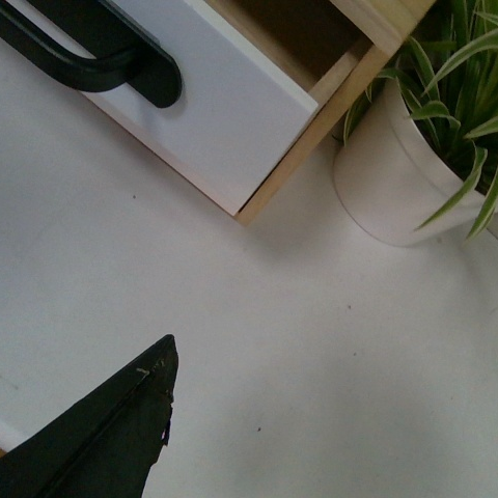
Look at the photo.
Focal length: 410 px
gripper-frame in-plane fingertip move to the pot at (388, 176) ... 6.7 cm to the right, then 5.9 cm down
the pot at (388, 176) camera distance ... 38.0 cm
